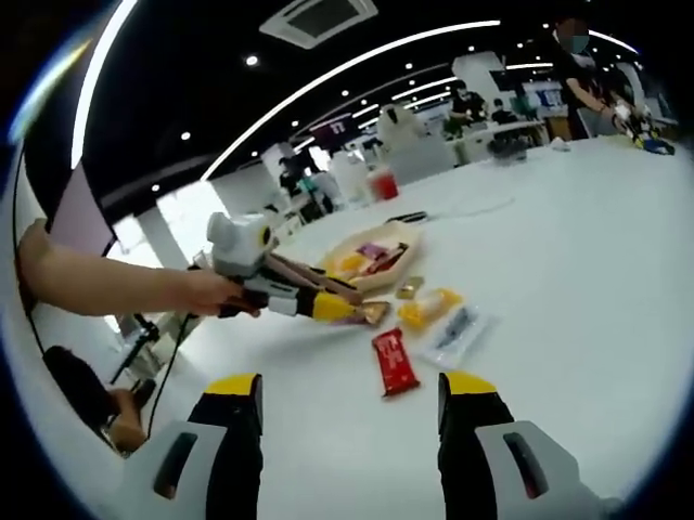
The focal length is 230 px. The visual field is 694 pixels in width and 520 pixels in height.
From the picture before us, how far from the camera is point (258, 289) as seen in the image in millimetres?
248

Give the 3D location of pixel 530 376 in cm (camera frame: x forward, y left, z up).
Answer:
(12.4, -14.0, -8.4)

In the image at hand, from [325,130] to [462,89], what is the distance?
8.043 feet

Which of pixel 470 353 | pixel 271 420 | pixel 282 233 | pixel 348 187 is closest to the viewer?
pixel 470 353

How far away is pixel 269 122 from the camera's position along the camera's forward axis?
160.30 inches

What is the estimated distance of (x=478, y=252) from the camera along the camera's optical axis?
0.298 metres

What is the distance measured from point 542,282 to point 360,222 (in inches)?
23.46

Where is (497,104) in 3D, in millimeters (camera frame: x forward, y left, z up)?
(2958, -2876, 3248)

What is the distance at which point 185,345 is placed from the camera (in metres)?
0.539

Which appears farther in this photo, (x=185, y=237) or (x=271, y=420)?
(x=185, y=237)

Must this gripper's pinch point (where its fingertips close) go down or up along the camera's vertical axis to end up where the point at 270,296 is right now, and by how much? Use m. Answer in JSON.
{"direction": "up", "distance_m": 0.024}

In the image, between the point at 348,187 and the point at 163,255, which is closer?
the point at 348,187

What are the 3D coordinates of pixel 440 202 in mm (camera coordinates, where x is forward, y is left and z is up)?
(561, -237, 178)

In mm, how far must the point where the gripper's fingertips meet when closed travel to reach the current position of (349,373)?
114

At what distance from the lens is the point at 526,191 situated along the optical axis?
14.95 inches

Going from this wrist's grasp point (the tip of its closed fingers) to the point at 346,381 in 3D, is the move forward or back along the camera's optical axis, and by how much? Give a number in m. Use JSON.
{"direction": "forward", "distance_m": 0.090}

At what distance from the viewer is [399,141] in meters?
2.018

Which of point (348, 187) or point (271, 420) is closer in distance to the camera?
point (271, 420)

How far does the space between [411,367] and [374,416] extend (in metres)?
0.055

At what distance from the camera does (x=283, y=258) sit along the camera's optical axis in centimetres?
29.1

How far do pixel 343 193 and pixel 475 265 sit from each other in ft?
2.447

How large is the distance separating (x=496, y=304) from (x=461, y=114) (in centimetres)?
376.7

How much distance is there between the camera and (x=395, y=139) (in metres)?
2.024

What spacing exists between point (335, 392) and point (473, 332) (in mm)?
147

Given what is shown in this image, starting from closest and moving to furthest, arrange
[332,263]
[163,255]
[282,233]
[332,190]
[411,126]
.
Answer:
1. [332,263]
2. [282,233]
3. [411,126]
4. [332,190]
5. [163,255]

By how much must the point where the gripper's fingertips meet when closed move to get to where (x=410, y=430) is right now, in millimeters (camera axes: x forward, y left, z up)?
(15, -35, -71)

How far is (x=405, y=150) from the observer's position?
1.432 m
